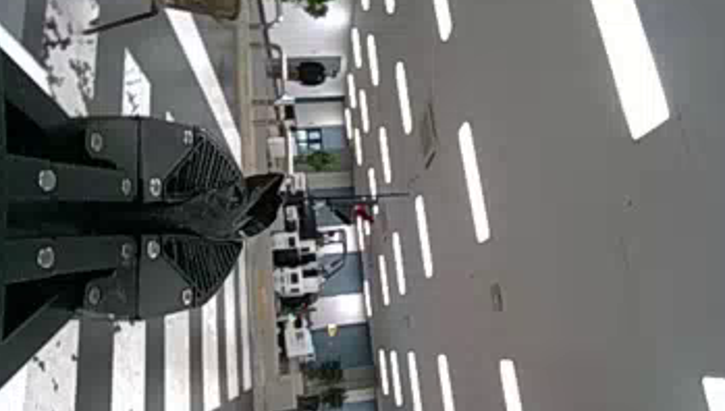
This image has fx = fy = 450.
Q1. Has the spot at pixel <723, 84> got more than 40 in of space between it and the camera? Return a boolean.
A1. True

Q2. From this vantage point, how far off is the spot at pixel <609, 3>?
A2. 2355 mm

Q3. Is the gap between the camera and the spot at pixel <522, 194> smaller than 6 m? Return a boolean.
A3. True

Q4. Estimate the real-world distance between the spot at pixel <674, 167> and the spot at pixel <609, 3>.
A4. 974 mm

